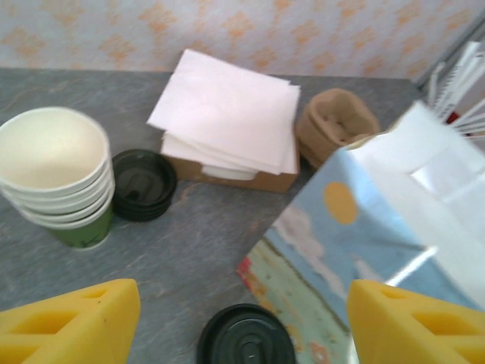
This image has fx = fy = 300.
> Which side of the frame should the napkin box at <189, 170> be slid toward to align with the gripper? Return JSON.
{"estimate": "right"}
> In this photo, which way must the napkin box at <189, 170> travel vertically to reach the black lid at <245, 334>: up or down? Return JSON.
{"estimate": "down"}
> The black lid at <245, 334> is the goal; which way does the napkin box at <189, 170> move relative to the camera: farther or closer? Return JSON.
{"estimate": "closer"}
